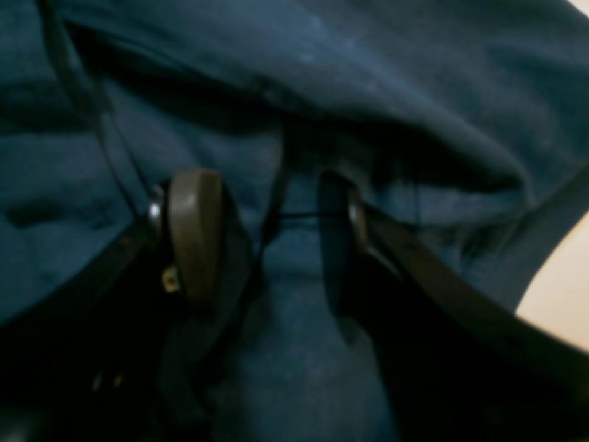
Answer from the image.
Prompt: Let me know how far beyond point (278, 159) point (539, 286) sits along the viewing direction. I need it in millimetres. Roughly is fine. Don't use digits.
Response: Forty-seven millimetres

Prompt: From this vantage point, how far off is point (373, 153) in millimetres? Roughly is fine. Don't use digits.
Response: One hundred nine millimetres

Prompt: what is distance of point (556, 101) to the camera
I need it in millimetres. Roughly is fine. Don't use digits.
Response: One hundred ten millimetres

